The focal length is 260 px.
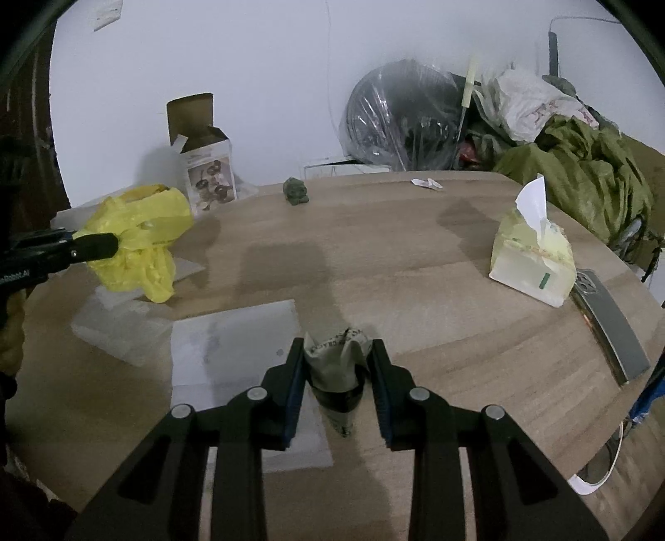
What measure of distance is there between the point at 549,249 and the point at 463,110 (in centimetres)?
68.2

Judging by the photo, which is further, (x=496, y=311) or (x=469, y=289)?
(x=469, y=289)

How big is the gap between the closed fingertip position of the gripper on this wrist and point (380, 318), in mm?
87

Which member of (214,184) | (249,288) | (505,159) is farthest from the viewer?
(505,159)

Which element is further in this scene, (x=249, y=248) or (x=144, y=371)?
(x=249, y=248)

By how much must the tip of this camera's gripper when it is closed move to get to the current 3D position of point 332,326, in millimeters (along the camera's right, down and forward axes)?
(-4, 3, 76)

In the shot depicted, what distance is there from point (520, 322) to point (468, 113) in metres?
0.766

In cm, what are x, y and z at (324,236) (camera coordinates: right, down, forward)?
(-1.5, -5.2, 31.8)

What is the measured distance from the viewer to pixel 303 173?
2.478 feet

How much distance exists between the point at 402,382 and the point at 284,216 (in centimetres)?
33.2

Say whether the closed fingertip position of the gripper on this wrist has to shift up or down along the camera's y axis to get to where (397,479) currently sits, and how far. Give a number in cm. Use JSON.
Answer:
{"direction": "down", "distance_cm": 7.9}

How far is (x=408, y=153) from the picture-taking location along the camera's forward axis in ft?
2.072

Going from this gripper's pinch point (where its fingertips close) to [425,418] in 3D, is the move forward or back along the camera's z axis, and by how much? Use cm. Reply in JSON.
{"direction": "back", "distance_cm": 6.5}

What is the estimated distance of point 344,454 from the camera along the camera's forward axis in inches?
4.93

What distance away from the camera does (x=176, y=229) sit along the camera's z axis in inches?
7.45

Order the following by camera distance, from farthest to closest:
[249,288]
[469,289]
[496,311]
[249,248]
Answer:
[249,248] → [249,288] → [469,289] → [496,311]

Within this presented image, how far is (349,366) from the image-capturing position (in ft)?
0.329

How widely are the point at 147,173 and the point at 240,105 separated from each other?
12.91 inches

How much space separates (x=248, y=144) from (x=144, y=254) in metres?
0.619

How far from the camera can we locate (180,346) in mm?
187

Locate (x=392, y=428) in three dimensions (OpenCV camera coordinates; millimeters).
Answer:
(18, 46, 67)

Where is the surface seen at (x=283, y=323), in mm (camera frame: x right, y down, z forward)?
(-44, 38, 207)

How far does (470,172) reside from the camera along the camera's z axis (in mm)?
538

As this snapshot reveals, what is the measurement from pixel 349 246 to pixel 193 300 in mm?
185

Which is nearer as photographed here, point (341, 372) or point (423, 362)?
point (341, 372)

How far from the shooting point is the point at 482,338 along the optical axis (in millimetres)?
181

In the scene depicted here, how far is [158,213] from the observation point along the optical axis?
0.170 metres
